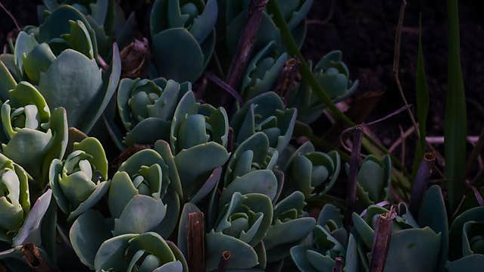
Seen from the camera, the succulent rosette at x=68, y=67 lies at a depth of 47.9 centimetres.
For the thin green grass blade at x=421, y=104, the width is 0.5 centimetres.
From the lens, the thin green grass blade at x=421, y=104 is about 52.7 centimetres away.
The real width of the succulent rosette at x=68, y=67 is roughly 4.8 centimetres.
